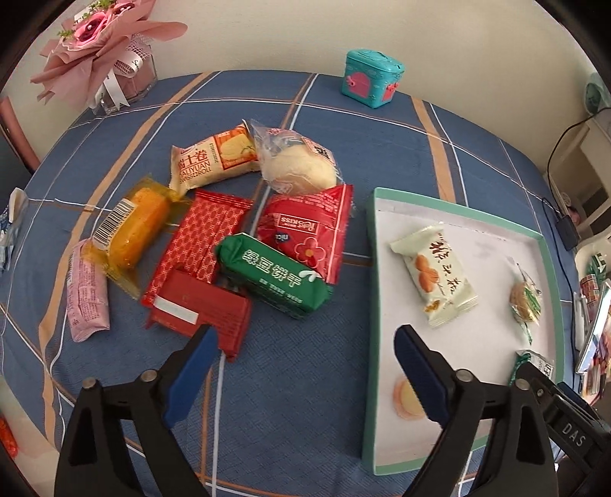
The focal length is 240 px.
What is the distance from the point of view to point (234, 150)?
0.651 ft

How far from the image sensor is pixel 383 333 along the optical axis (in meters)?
0.17

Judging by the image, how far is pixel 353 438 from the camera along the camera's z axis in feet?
0.45

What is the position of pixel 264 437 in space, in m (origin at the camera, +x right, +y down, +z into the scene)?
(-0.029, 0.127, 0.134)

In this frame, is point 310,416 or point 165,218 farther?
point 165,218

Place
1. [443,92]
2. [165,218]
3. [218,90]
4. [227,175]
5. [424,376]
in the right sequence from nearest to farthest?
[424,376] → [165,218] → [227,175] → [218,90] → [443,92]

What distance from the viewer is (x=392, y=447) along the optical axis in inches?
5.28

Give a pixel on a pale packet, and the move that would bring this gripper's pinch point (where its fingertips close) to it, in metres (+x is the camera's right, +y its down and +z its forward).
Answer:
[435, 275], offset (0.108, -0.024, 0.041)

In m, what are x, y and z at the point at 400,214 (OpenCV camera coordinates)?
(0.095, -0.047, 0.216)

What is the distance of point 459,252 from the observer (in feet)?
0.68

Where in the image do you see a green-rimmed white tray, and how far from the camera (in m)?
(458, 207), 0.196 m

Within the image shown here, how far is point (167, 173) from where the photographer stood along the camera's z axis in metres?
0.22

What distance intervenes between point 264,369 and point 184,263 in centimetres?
10.4

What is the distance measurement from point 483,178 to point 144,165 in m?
0.47

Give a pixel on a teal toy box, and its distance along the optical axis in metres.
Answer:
(372, 77), 0.253 metres

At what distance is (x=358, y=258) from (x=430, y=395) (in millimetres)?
140

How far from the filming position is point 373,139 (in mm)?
260

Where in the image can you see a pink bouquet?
(103,46)

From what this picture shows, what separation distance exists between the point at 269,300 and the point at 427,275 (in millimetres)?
126

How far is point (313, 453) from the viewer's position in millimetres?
130

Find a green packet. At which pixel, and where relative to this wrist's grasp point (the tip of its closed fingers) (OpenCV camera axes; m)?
[275,275], offset (-0.017, -0.027, 0.011)

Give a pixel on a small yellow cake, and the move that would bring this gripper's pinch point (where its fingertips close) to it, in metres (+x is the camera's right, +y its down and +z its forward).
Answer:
[407, 394], offset (0.079, 0.067, 0.017)

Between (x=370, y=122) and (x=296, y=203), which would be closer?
(x=296, y=203)
